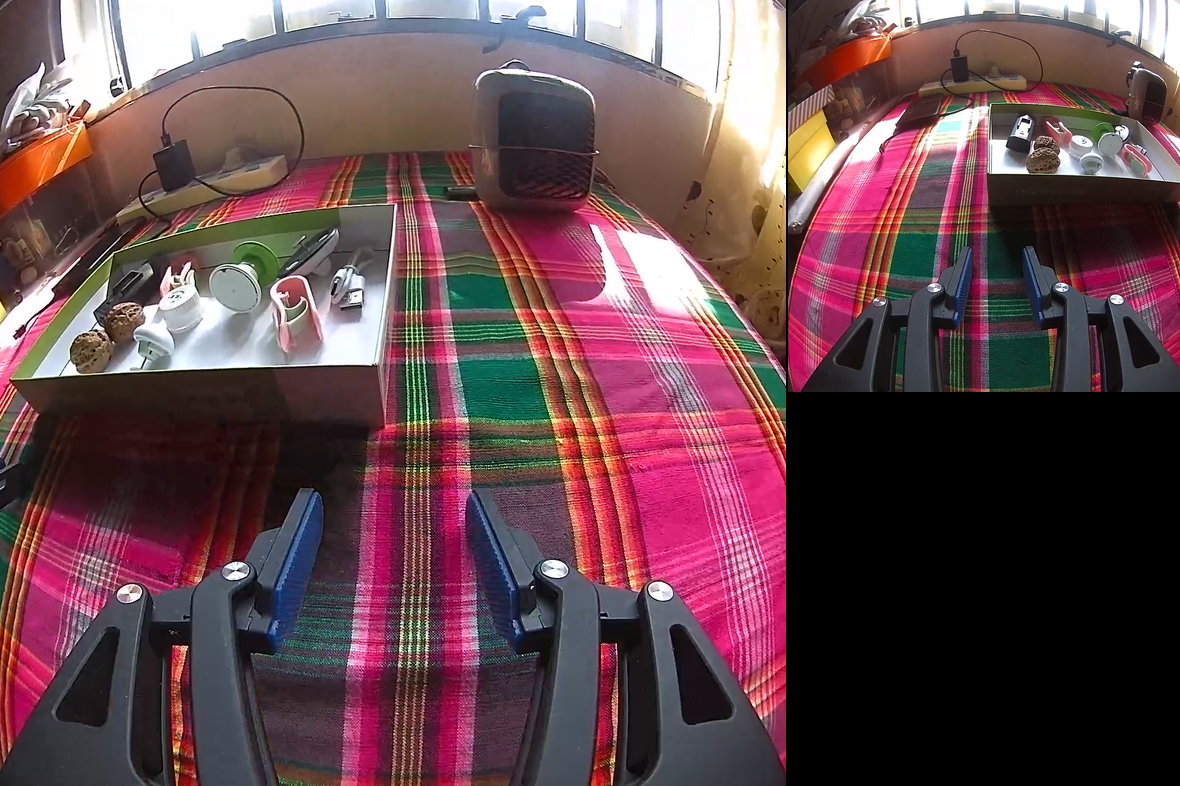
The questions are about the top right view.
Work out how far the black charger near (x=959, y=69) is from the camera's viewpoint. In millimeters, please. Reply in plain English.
The black charger near (x=959, y=69) sits 367 mm from the camera.
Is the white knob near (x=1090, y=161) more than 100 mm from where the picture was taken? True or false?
True.
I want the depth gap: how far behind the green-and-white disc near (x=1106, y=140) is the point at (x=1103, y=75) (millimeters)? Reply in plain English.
Along the optical axis, the point at (x=1103, y=75) lies beyond the green-and-white disc near (x=1106, y=140) by 229 mm.
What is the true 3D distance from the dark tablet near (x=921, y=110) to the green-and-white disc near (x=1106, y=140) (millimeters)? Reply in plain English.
A straight line from the dark tablet near (x=921, y=110) to the green-and-white disc near (x=1106, y=140) would be 296 mm long.
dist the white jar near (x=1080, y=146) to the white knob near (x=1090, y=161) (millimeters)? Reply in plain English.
The real-world distance between the white jar near (x=1080, y=146) and the white knob near (x=1090, y=161) is approximately 29 mm.
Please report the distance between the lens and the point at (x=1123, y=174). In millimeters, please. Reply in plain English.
The point at (x=1123, y=174) sits 173 mm from the camera.
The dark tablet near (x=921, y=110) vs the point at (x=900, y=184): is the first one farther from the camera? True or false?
True.
